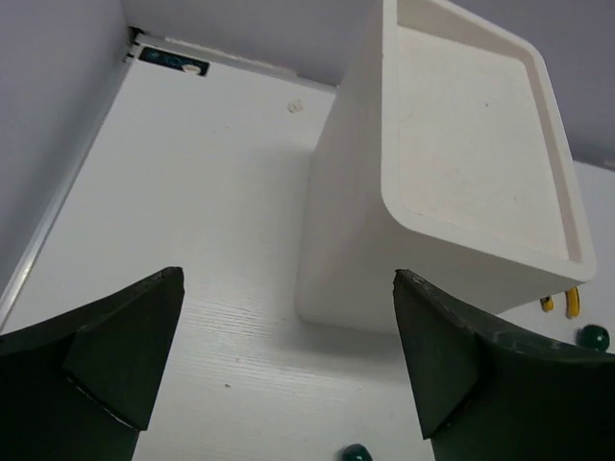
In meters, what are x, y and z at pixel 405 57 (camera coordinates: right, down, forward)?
(0.101, -0.169, 0.358)

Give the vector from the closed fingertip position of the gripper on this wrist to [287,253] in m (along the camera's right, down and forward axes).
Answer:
(-0.012, 0.009, 0.364)

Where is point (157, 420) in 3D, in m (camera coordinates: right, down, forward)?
(-0.153, 0.199, 0.401)

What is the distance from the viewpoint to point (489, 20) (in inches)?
21.06

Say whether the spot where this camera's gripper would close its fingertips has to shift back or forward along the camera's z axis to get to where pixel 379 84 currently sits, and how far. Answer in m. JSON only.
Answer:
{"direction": "forward", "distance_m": 0.145}

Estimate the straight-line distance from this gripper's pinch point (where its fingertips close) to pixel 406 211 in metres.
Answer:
0.127

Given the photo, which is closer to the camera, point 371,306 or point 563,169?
point 563,169

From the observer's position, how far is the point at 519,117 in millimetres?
357

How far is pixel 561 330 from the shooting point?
55.1 centimetres

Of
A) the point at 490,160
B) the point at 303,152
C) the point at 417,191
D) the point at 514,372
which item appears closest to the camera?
the point at 514,372

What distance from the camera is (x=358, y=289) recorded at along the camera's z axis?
1.196 feet

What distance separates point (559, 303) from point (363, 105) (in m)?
0.472

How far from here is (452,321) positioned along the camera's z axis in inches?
3.57

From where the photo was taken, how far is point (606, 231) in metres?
0.654

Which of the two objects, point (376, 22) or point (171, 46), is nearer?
point (376, 22)

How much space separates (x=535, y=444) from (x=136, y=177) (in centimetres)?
53.5

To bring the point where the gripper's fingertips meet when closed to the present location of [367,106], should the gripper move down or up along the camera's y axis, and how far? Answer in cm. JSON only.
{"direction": "up", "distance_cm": 12.5}

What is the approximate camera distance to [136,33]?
62.9cm

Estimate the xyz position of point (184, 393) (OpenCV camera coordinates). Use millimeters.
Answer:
(-129, 177, 417)

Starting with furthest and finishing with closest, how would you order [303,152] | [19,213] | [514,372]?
[303,152] > [19,213] > [514,372]

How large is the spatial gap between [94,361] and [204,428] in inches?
14.62

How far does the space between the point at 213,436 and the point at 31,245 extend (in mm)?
313

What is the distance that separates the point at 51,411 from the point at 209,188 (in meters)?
0.474

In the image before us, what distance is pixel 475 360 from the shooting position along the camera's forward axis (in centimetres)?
7.8

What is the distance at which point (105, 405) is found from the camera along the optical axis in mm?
92

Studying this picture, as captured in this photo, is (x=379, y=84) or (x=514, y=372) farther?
(x=379, y=84)

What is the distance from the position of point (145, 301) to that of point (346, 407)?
1.288 ft
